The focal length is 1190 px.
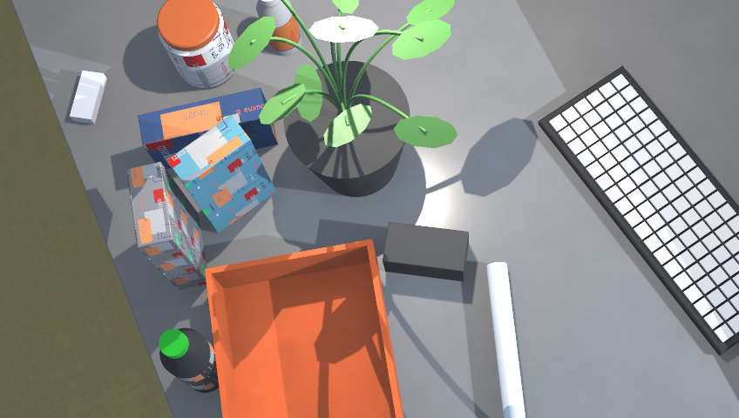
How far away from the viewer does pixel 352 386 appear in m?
1.417

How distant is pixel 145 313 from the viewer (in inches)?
57.84

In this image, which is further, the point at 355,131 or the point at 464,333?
the point at 464,333

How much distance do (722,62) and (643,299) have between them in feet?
1.077

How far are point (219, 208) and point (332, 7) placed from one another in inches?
13.04

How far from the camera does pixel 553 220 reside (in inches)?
57.54

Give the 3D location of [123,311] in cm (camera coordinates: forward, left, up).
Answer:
(238.5, 49.3, -20.5)

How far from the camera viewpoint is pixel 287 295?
4.783ft

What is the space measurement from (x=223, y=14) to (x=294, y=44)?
0.448 metres

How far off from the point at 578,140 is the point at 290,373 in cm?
45.4

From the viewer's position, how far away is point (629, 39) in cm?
152.7

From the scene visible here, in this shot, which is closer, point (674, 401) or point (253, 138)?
point (674, 401)

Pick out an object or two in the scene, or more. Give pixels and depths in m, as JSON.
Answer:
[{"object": "block", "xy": [88, 97], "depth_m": 1.550}]

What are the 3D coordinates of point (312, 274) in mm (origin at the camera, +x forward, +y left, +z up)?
(1463, 70, -81)

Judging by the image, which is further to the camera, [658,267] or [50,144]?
[50,144]

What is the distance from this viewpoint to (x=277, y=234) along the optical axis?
1486 millimetres

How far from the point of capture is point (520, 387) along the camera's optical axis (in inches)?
54.45

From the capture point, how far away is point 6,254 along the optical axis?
2.444m
